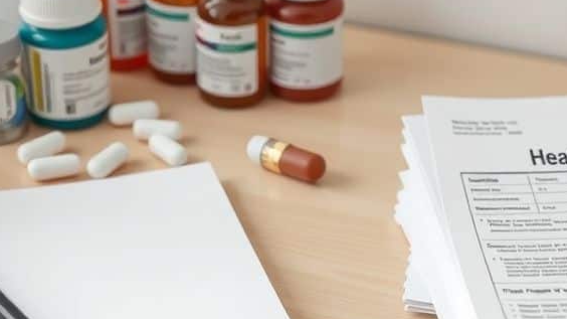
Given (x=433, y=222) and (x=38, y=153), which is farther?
(x=38, y=153)

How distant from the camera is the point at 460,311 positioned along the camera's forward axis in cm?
68

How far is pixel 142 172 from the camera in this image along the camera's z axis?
87 centimetres

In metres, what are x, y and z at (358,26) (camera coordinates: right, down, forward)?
(0.06, -0.11, 1.08)

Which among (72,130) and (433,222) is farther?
(72,130)

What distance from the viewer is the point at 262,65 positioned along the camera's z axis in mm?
950

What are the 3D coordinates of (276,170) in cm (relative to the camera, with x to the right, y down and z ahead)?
(0, 1, 87)

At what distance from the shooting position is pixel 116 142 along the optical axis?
91 cm

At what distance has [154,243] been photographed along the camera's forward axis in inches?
30.9

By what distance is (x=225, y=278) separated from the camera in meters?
0.75

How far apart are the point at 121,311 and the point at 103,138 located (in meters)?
0.23

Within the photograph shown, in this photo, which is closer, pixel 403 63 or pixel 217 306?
pixel 217 306

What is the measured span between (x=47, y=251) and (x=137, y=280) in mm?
65

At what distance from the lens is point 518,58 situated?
1.02 m

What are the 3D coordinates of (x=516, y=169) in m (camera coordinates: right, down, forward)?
(0.14, 0.01, 0.76)

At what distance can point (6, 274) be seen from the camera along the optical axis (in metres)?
0.75

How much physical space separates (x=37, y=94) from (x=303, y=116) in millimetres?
199

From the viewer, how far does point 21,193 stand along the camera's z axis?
2.72 feet

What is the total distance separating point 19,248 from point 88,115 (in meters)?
0.17

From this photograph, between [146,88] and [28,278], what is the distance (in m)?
0.28

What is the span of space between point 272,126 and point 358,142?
0.07 metres
